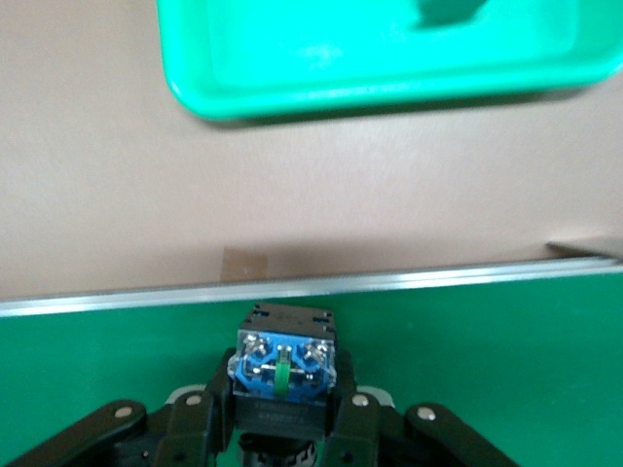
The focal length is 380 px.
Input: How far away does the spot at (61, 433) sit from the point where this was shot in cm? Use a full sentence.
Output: The distance from the camera to the spot at (61, 433) is 10.0 cm.
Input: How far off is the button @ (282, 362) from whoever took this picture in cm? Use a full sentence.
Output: From where the picture was taken, the button @ (282, 362) is about 12.4 cm away.
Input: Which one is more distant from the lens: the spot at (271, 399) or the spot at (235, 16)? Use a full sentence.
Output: Of the spot at (271, 399) and the spot at (235, 16), the one farther from the camera is the spot at (235, 16).
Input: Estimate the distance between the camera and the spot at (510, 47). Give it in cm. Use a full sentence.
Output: The depth of the spot at (510, 47) is 21.2 cm.
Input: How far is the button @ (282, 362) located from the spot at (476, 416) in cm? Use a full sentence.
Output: Measured in 3D, the distance from the button @ (282, 362) to the spot at (476, 416) is 10.2 cm.
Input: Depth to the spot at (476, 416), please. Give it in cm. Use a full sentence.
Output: Seen from the camera, the spot at (476, 416) lies at a depth of 16.8 cm.
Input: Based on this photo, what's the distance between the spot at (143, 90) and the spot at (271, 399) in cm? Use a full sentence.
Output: Going straight from the spot at (143, 90) to the spot at (271, 399) covers 20.3 cm.
